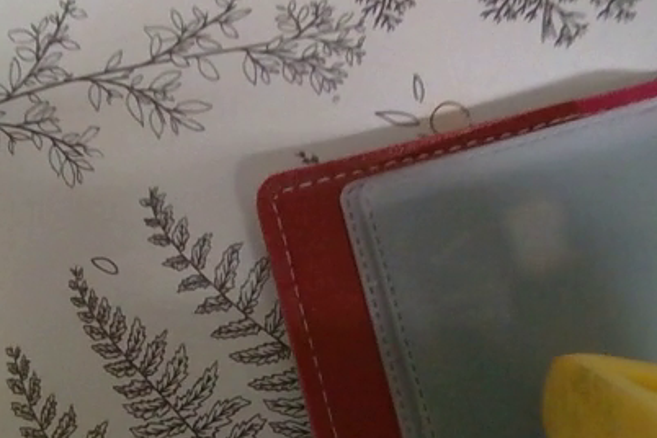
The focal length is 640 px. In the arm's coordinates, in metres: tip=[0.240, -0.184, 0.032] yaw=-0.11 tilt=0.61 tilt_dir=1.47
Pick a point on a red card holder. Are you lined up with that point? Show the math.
Red card holder: pixel (358, 437)
Where the gripper would land if lowered vertically: (276, 360)
Error right in the image ~ 0.013 m
Error up in the image ~ -0.013 m
Image right, in the arm's axes = (cos(yaw), sin(yaw)) = (cos(-0.11), sin(-0.11)) = (0.994, -0.110)
Image up, in the arm's axes = (-sin(yaw), cos(yaw)) = (0.110, 0.994)
Move = error right * image right + error up * image up = 0.013 * (0.994, -0.110) + (-0.013) * (0.110, 0.994) = (0.011, -0.014) m
Goal = tip + move = (0.240, -0.184) + (0.011, -0.014) = (0.251, -0.198) m
Length of the move = sqrt(0.011**2 + (-0.014)**2) = 0.018 m
Lined up (within 0.02 m)? 0.018 < 0.02, so yes
